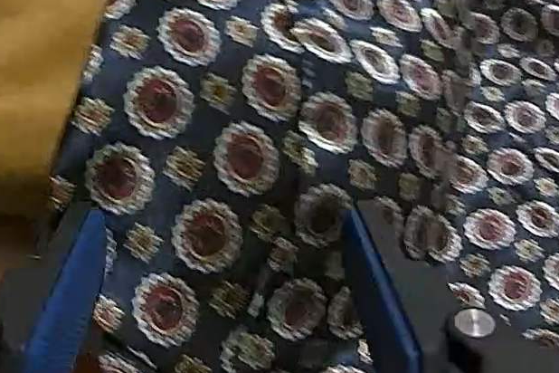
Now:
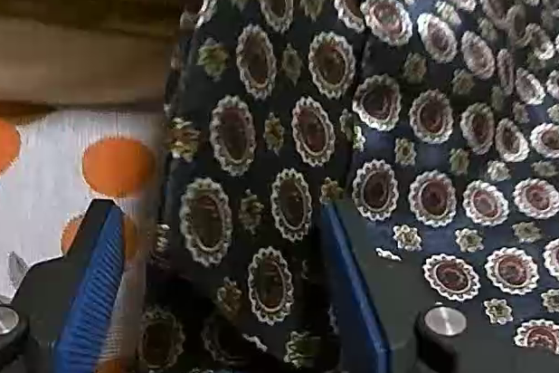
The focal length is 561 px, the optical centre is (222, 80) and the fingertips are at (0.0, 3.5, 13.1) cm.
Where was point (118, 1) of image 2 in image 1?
[44, 217]
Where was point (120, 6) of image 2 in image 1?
[47, 219]
